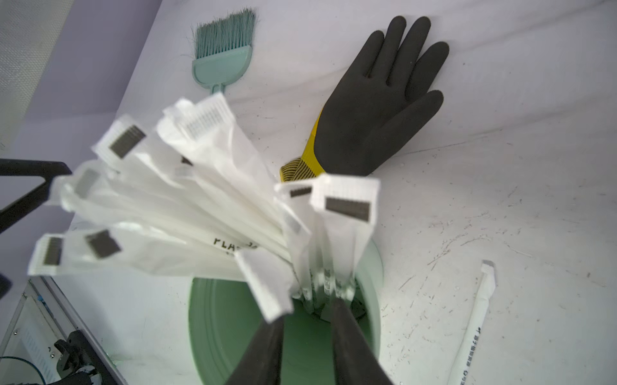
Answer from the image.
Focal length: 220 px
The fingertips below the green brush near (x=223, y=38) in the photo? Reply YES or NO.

YES.

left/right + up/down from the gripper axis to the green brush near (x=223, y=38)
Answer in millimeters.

The gripper should go 139 mm left and 136 mm up.

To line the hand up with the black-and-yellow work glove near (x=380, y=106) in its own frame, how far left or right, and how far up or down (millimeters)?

Move 82 mm right and 56 mm up.

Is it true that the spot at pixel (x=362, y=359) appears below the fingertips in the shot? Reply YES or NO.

YES.

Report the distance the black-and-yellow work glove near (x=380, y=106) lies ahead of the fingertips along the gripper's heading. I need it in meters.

0.192 m forward.

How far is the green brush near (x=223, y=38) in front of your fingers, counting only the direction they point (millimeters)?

Approximately 366 mm.

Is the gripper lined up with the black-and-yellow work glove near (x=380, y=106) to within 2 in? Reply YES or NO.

NO

